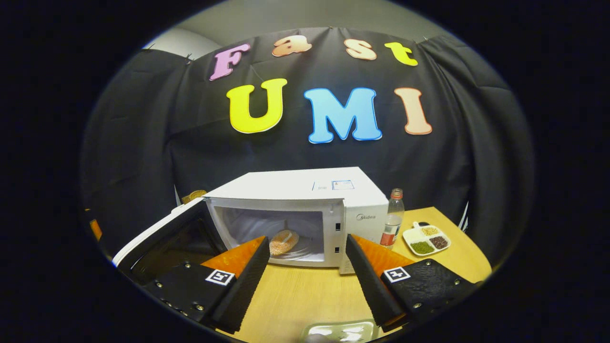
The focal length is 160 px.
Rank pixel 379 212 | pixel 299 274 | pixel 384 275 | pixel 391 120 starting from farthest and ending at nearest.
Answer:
pixel 391 120 > pixel 299 274 > pixel 379 212 > pixel 384 275

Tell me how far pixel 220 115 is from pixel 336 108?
1.940 ft

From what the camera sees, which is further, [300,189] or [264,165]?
[264,165]

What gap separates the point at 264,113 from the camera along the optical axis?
649 mm

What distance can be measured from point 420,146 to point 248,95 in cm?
89.3

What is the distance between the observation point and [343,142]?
0.64m

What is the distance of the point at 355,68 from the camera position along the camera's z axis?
0.56 metres

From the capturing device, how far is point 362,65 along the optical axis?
21.58 inches

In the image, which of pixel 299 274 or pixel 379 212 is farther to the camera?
pixel 299 274

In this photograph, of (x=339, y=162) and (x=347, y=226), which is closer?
(x=347, y=226)

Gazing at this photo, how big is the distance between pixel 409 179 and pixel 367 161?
0.795 feet

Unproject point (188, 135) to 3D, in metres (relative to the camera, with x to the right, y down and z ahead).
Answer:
(-0.717, -0.275, 0.702)

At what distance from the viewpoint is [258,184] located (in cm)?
38.0

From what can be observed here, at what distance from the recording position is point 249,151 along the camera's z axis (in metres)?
0.69

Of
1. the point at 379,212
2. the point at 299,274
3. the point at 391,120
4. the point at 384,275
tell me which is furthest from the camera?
the point at 391,120

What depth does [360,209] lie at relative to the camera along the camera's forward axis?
0.23 metres

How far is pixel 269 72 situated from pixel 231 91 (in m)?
0.23

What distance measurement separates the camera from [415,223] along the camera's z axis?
0.41 m

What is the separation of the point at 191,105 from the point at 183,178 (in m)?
0.53

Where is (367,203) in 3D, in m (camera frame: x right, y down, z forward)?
(0.099, 0.052, 0.228)

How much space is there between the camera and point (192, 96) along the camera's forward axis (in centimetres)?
65.1

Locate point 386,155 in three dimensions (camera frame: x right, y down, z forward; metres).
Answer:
(0.364, -0.103, 0.617)

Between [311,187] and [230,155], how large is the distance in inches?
22.38
